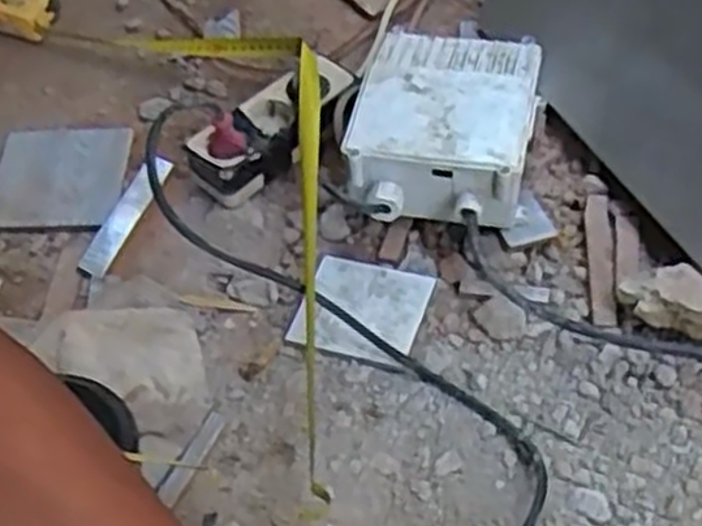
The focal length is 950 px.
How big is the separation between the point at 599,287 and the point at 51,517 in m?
0.435

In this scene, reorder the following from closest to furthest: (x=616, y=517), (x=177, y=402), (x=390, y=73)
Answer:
(x=616, y=517) < (x=177, y=402) < (x=390, y=73)

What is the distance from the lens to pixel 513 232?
72.3 centimetres

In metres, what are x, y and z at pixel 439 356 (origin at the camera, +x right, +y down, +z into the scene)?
(0.063, 0.066, 0.669)

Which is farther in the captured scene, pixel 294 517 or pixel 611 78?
pixel 611 78

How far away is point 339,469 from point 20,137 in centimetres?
43.9

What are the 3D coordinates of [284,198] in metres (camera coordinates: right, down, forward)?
(-0.056, -0.055, 0.802)

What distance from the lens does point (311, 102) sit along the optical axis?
763 millimetres

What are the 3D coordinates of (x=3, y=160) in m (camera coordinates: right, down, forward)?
(-0.308, -0.090, 0.834)

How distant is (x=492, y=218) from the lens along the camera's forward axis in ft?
2.329

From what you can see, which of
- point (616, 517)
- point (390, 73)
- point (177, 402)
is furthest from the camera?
point (390, 73)

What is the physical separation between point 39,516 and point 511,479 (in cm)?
32.6

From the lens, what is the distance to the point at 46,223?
785 millimetres

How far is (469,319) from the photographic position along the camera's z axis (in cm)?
69.1

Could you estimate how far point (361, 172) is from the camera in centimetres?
70.2

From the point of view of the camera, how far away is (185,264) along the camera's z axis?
764mm

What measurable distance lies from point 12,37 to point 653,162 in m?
0.639

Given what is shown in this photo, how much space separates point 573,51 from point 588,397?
1.055 ft

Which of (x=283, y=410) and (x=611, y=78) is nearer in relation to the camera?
(x=283, y=410)

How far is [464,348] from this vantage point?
0.676 meters

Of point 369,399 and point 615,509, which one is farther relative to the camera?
point 369,399

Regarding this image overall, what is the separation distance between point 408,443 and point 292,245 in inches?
7.84

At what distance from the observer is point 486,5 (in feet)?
3.032
